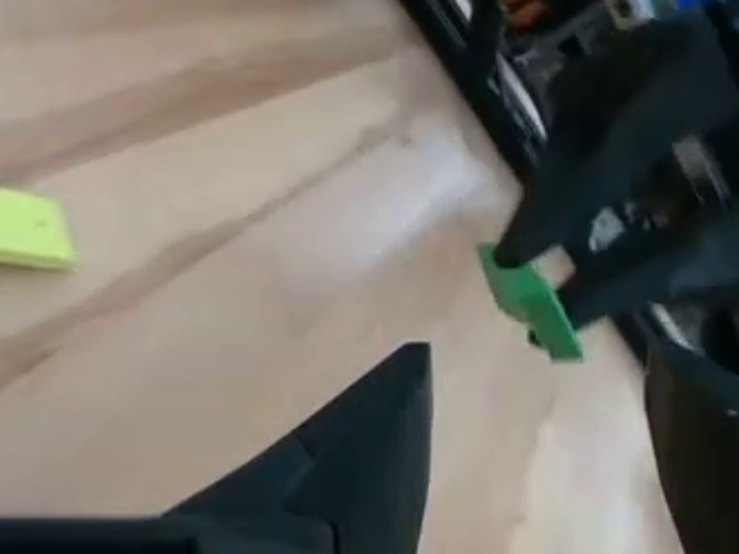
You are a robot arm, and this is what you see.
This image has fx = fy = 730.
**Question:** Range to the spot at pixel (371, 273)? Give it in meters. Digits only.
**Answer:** 0.358

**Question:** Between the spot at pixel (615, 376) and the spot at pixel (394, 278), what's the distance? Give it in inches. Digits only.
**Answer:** 10.7

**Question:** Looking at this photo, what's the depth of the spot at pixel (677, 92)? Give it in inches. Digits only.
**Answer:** 6.9

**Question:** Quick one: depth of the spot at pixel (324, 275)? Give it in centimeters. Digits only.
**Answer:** 32.7

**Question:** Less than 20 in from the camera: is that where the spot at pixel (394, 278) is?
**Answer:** yes

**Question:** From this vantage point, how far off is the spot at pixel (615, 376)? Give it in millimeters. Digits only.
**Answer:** 556

